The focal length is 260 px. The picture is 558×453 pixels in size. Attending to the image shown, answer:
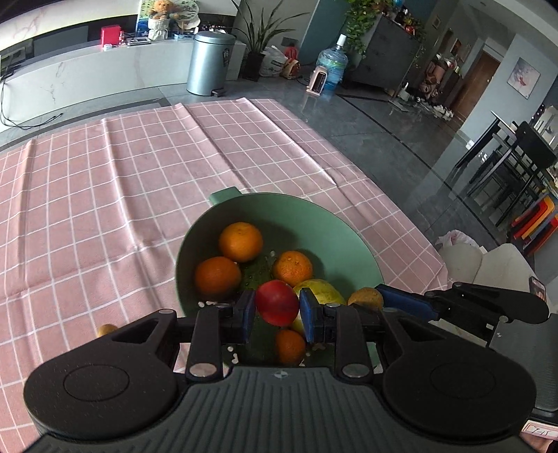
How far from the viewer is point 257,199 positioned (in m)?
0.27

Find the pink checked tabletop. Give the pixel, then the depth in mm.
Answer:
(105, 195), 297 mm

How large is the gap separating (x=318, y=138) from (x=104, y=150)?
444 mm

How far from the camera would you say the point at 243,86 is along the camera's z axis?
5.407 ft

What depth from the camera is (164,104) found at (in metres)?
1.23

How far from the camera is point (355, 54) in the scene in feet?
6.92

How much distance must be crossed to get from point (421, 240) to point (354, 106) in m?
2.08

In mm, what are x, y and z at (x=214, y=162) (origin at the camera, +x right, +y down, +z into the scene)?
(-106, -114, 399)

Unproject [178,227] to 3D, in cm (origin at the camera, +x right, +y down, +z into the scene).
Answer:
(-12.6, -0.8, 30.5)

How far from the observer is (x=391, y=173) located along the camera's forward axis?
57.85 inches

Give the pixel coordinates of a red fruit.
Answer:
(277, 302)

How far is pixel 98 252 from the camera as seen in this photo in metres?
0.25

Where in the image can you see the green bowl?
(349, 237)

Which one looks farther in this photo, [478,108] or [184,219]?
[478,108]

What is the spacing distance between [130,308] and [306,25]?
100.71 inches

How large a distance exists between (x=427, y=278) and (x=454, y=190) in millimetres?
1841

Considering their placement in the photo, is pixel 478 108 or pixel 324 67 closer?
pixel 324 67

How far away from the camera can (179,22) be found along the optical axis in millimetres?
1174

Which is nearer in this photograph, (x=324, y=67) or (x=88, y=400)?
(x=88, y=400)

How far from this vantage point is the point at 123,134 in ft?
1.25
